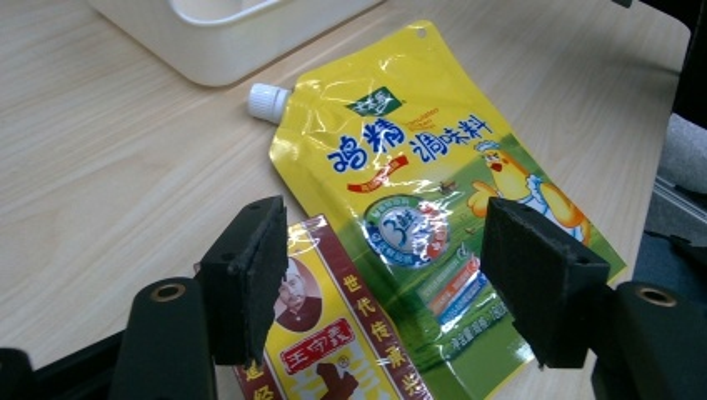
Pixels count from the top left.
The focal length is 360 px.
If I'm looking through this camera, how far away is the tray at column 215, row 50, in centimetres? 19.9 centimetres
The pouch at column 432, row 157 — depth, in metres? 0.202 metres
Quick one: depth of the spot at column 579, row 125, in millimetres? 282 millimetres
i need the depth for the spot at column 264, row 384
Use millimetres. 125 millimetres
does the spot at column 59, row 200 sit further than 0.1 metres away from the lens yep
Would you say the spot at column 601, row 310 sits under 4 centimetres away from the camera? nope
